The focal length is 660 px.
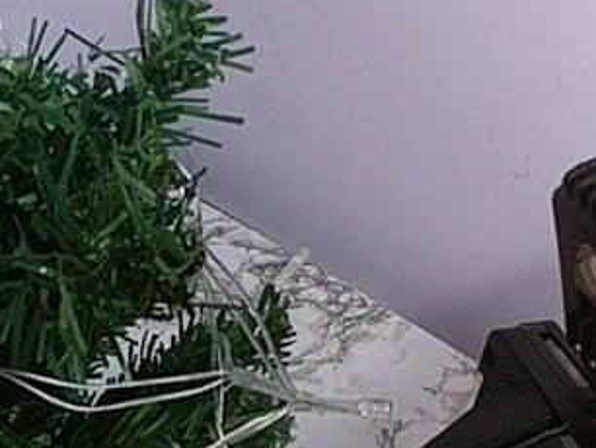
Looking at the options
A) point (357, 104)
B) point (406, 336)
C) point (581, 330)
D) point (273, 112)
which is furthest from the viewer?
point (273, 112)

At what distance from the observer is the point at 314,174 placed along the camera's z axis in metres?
0.777

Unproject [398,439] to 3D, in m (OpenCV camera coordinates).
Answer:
(0.084, 0.171, 0.509)

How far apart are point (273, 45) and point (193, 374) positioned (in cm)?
63.3

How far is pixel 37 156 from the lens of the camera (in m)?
0.140

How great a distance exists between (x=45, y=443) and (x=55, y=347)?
0.088ft

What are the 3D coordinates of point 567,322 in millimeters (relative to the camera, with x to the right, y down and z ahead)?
(77, 26, 176)

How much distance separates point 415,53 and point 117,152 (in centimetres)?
58.4

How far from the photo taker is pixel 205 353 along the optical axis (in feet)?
0.629

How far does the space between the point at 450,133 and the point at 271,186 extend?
235 millimetres

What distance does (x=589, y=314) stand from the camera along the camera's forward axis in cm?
15.9

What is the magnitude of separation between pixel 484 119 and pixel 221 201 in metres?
0.355

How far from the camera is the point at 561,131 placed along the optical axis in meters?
0.635

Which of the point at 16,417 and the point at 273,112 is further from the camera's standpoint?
the point at 273,112

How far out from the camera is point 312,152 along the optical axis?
77.0 cm

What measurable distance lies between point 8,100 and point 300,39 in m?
0.622

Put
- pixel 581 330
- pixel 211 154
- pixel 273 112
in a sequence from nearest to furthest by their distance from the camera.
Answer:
pixel 581 330, pixel 273 112, pixel 211 154

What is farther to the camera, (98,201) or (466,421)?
(466,421)

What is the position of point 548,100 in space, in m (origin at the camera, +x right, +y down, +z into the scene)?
(0.256, -0.126, 0.632)

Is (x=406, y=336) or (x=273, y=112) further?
(x=273, y=112)

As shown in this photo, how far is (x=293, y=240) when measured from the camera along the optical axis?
2.667ft

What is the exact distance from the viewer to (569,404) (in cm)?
17.9

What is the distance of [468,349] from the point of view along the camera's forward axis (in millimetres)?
738
